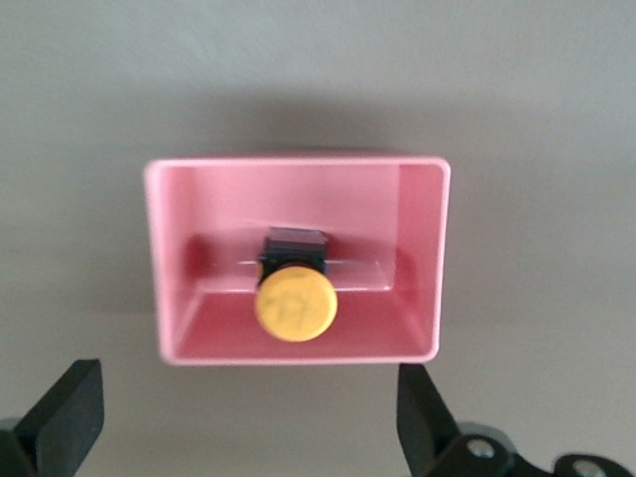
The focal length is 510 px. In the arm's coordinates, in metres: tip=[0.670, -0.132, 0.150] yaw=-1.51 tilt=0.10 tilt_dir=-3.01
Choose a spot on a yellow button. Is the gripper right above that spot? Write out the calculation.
Yellow button: at (294, 303)
Where the gripper would land: (263, 279)
Gap right in the image ≈ 0.015 m
Gap up in the image ≈ -0.009 m
Image right, in the arm's axes = (cos(yaw), sin(yaw)) = (cos(-1.51), sin(-1.51)) = (0.061, -0.998)
Image up, in the arm's axes = (-sin(yaw), cos(yaw)) = (0.998, 0.061)
Move = gap right * image right + gap up * image up = 0.015 * (0.061, -0.998) + (-0.009) * (0.998, 0.061) = (-0.008, -0.016) m
Goal = tip + move = (0.670, -0.132) + (-0.008, -0.016) = (0.662, -0.148) m
Distance to move = sqrt((-0.008)^2 + (-0.016)^2) = 0.018 m
Lined up (within 0.02 m)? 0.018 < 0.02, so yes
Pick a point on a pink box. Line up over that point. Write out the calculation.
Pink box: at (165, 270)
Where the gripper would land: (263, 279)
Gap right in the image ≈ -0.050 m
Gap up in the image ≈ 0.001 m
Image right, in the arm's axes = (cos(yaw), sin(yaw)) = (cos(-1.51), sin(-1.51)) = (0.061, -0.998)
Image up, in the arm's axes = (-sin(yaw), cos(yaw)) = (0.998, 0.061)
Move = gap right * image right + gap up * image up = -0.050 * (0.061, -0.998) + 0.001 * (0.998, 0.061) = (-0.002, 0.050) m
Goal = tip + move = (0.670, -0.132) + (-0.002, 0.050) = (0.668, -0.082) m
Distance to move = sqrt((-0.002)^2 + 0.050^2) = 0.050 m
Lined up before the move (within 0.02 m)? 0.050 >= 0.02, so no
